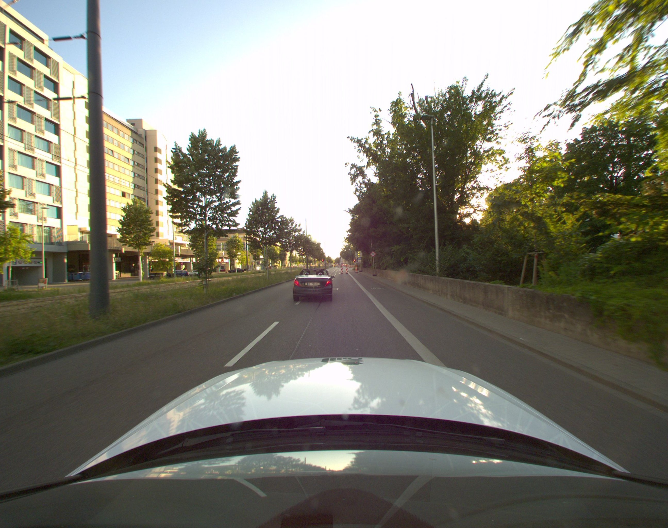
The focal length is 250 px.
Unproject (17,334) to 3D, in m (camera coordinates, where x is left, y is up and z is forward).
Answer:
(5.55, -1.22, 4.31)

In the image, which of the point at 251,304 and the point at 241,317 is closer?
the point at 241,317

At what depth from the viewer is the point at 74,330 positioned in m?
5.00

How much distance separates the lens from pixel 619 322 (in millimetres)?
3766

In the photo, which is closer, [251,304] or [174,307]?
[174,307]

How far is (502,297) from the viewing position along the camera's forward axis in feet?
21.5

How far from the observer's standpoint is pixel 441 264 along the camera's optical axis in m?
12.4

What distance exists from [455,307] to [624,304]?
4440mm

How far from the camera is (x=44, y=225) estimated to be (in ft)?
106

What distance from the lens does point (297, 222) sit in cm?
3226

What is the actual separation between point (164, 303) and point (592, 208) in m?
11.7

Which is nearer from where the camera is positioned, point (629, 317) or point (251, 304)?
point (629, 317)

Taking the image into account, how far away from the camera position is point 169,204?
426 inches

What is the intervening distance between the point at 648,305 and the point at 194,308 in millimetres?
10149

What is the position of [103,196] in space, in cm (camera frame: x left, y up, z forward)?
(613, 171, 651)

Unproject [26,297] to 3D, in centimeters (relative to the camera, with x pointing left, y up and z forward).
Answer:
(1550, -171, 1241)

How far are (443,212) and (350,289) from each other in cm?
720

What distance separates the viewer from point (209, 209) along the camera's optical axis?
37.9 feet

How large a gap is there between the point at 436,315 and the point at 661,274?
4.41 meters

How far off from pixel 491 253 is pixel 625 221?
4.78 m

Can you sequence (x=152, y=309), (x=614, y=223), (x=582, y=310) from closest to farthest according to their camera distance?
1. (x=582, y=310)
2. (x=614, y=223)
3. (x=152, y=309)

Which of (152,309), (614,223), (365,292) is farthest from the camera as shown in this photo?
(365,292)

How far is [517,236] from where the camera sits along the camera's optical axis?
9.54m
